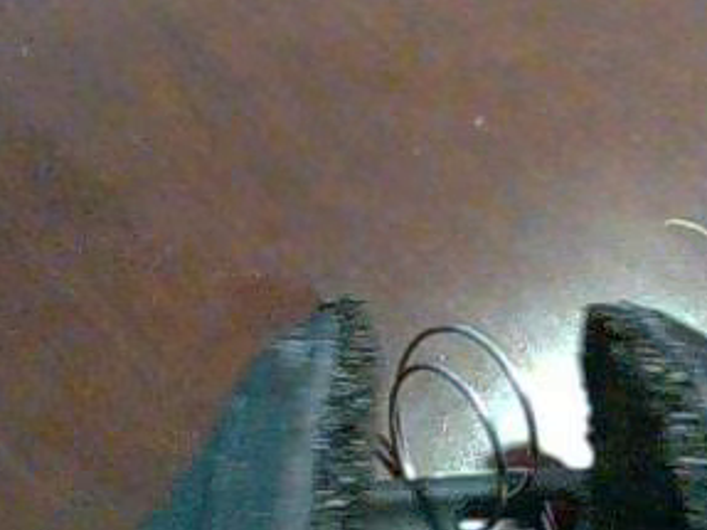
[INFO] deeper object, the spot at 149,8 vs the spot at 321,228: The spot at 149,8
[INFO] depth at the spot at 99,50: 0.156 m
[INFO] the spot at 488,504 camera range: 0.106 m
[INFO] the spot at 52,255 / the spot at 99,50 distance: 0.040 m
